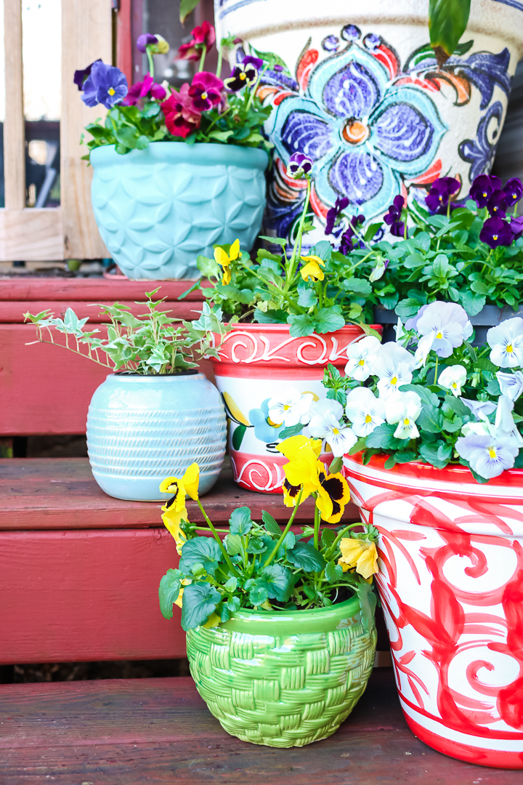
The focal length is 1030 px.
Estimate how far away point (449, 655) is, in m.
0.876
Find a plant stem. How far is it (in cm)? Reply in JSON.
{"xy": [298, 238], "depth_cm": 110.0}
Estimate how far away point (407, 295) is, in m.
1.122
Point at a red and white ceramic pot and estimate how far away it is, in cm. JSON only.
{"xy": [266, 379], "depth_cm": 106.4}
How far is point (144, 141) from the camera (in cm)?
122.0
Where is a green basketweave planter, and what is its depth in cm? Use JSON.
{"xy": [284, 671], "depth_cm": 87.6}
